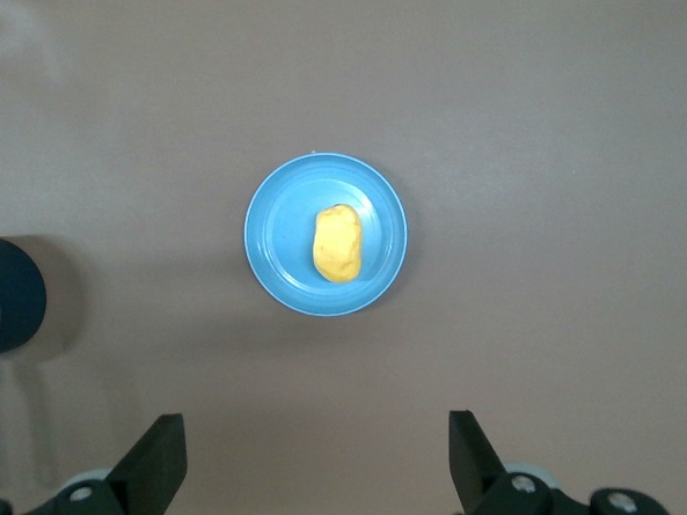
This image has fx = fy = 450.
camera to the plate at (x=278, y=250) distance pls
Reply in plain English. The plate at (x=278, y=250) is at a depth of 56.3 centimeters.
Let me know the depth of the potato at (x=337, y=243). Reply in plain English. From the lens, the potato at (x=337, y=243) is about 50.7 centimeters away.
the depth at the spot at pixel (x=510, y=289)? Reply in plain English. The spot at pixel (x=510, y=289) has a depth from the camera of 54.8 centimeters.
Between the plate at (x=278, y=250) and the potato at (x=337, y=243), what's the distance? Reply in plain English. From the plate at (x=278, y=250) to the potato at (x=337, y=243) it is 9.4 centimeters.
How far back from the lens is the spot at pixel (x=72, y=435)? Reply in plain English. The distance from the camera to the spot at pixel (x=72, y=435) is 61.9 centimeters.
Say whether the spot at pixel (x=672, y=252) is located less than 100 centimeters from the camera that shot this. yes
